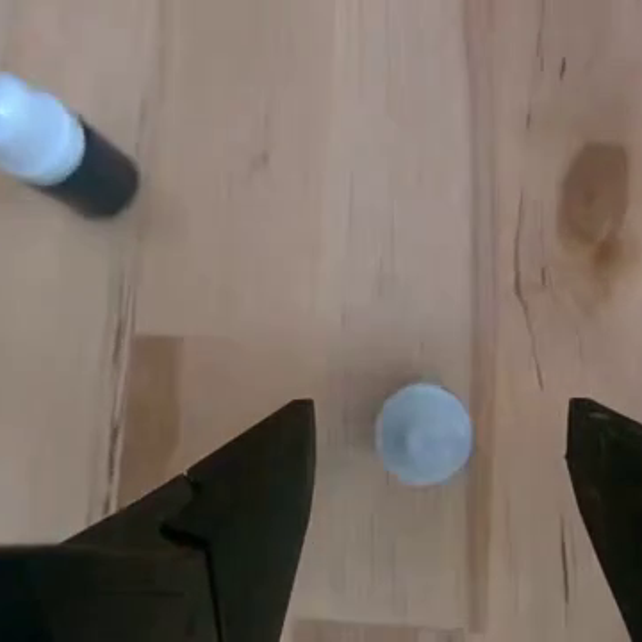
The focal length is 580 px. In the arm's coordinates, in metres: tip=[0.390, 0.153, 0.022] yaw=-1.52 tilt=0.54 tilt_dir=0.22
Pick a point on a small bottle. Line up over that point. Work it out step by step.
Small bottle: at (40, 143)
Spot straight below the gripper: (449, 421)
Error right in the picture: about -0.078 m
Error up in the picture: about 0.054 m
Picture right, in the arm's axes = (cos(yaw), sin(yaw)) = (cos(-1.52), sin(-1.52)) = (0.051, -0.999)
Picture up, in the arm's axes = (-sin(yaw), cos(yaw)) = (0.999, 0.051)
Move = error right * picture right + error up * picture up = -0.078 * (0.051, -0.999) + 0.054 * (0.999, 0.051) = (0.050, 0.081) m
Goal = tip + move = (0.390, 0.153) + (0.050, 0.081) = (0.440, 0.234) m
Distance to move = sqrt(0.050^2 + 0.081^2) = 0.095 m
Lined up before the move (within 0.02 m)? 0.095 >= 0.02, so no
